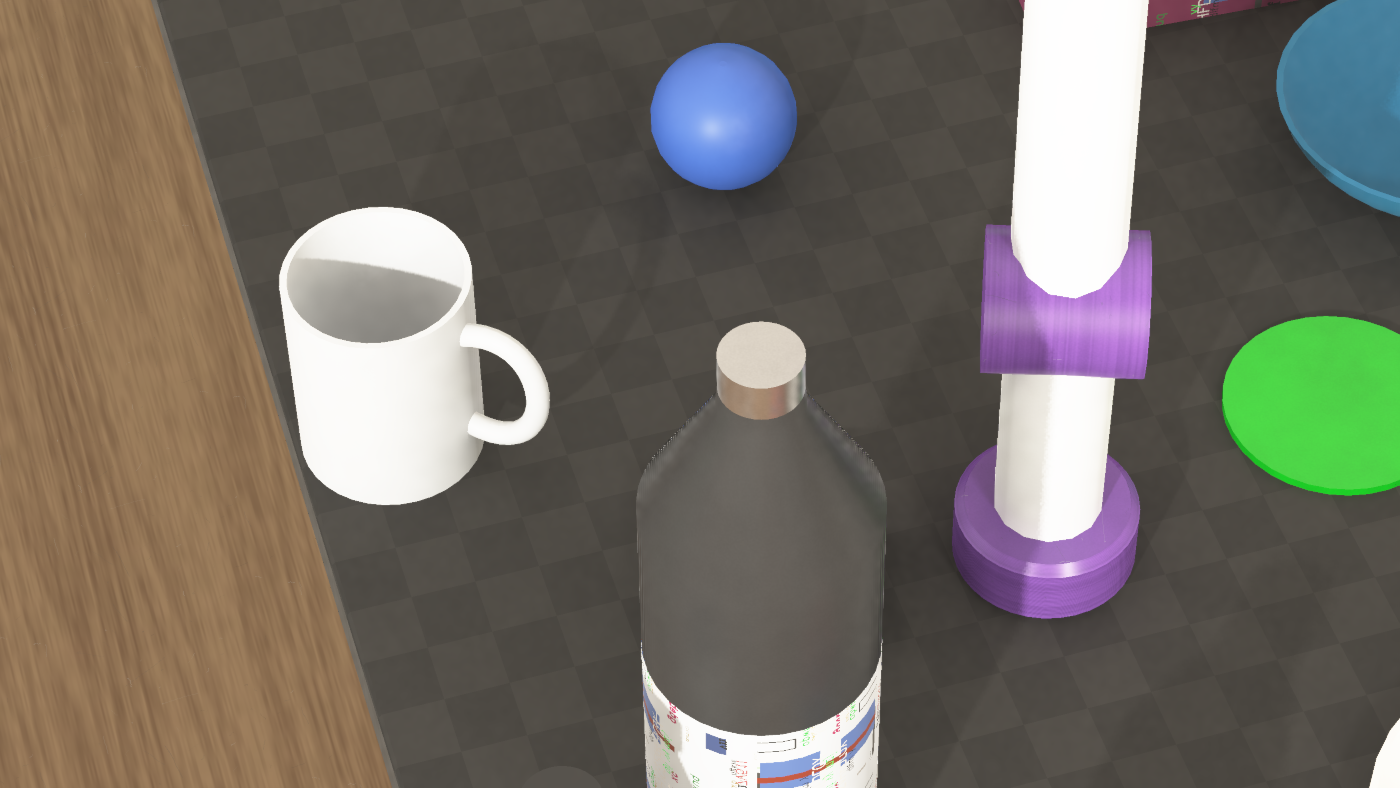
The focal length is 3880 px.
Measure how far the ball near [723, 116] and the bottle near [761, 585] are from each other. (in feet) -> 1.5
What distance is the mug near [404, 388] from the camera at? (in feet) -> 5.3
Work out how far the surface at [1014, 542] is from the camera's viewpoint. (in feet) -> 5.2
